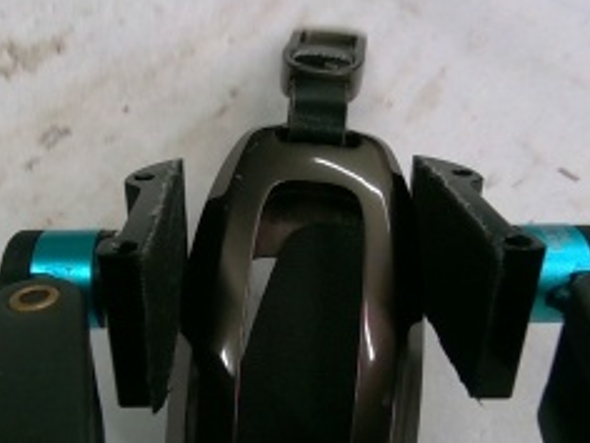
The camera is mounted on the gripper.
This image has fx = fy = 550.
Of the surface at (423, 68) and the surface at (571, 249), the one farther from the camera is the surface at (423, 68).
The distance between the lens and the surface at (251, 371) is 93 mm.
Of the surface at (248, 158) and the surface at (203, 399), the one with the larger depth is the surface at (248, 158).
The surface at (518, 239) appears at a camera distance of 81 mm.
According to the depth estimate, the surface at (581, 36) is 175 mm from the camera.
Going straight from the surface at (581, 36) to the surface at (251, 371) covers 150 mm.
